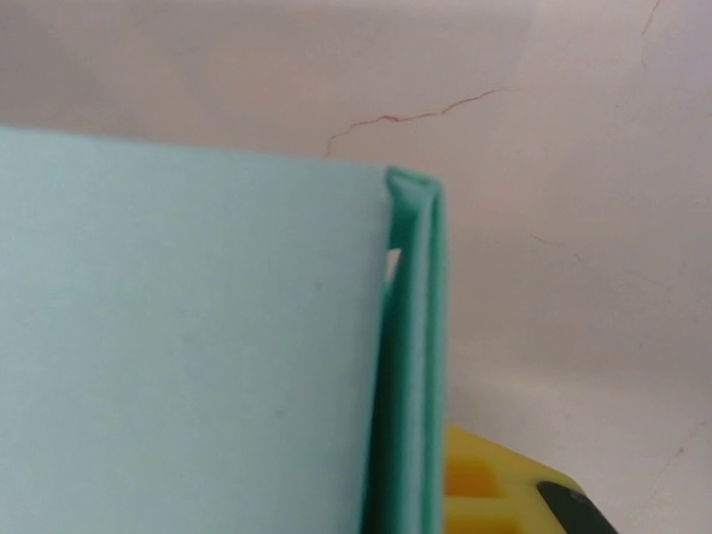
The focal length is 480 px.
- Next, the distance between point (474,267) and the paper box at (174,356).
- Around 0.149 m.
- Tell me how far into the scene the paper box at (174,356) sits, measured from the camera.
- Depth: 0.052 m.
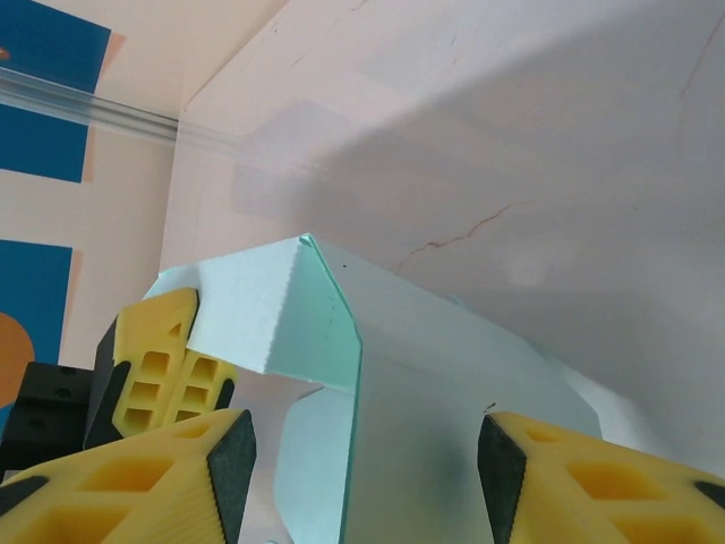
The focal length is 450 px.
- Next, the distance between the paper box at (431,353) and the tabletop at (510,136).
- Around 0.123 m.
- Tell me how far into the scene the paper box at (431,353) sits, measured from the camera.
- Depth: 0.109 m.
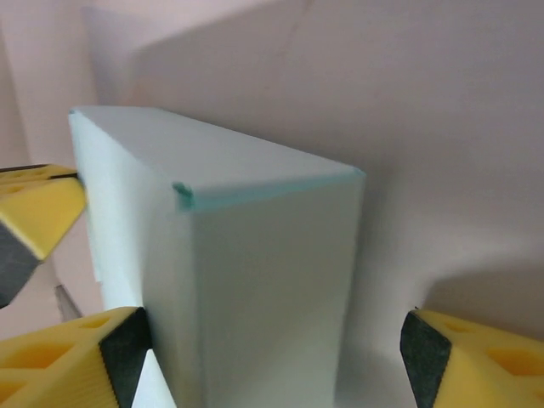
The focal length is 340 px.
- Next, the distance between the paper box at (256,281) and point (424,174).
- Around 0.051 m.
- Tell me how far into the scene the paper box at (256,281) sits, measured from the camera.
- Depth: 0.071 m.
